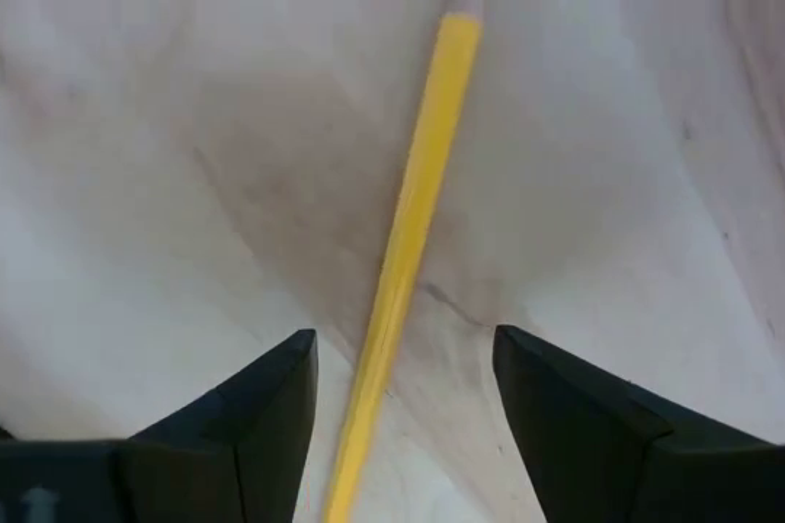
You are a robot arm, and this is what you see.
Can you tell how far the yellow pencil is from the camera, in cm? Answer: about 8.8 centimetres
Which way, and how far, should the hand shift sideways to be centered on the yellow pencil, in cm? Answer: right 0.9 centimetres
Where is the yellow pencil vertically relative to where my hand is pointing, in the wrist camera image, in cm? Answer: up 6.9 centimetres
